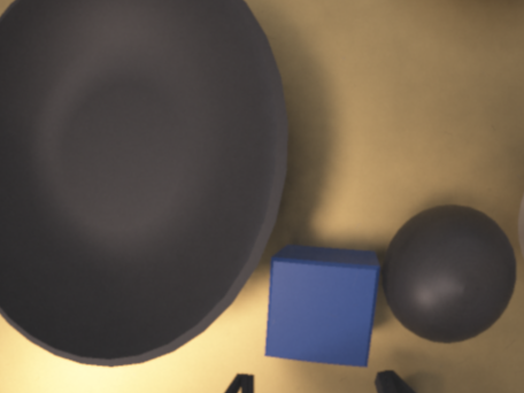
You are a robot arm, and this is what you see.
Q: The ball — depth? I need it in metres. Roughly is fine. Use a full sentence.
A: From where the picture was taken, the ball is about 0.09 m away.
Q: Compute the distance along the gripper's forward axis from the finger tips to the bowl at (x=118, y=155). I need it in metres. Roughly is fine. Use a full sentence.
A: The approach depth from the fingertips to the bowl at (x=118, y=155) is about 0.06 m.
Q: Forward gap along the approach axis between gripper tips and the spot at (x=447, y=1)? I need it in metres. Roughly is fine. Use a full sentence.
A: Measured along the approach axis, the fingertips are short of the spot at (x=447, y=1) by 0.06 m.
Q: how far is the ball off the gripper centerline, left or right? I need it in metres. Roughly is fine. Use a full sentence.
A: The left/right gap between the gripper fingers and the ball measures 0.03 m right.
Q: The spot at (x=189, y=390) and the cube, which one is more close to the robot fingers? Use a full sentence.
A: Of the spot at (x=189, y=390) and the cube, the fingers are closer to the cube.
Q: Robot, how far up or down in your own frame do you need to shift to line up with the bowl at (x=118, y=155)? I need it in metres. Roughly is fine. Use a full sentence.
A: From the hand camera's perspective, the bowl at (x=118, y=155) is offset from the gripper centerline by 0.06 m up.
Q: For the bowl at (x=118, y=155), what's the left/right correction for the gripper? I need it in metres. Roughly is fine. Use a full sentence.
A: Measured left/right from the fingertips, the bowl at (x=118, y=155) sits 0.08 m left.
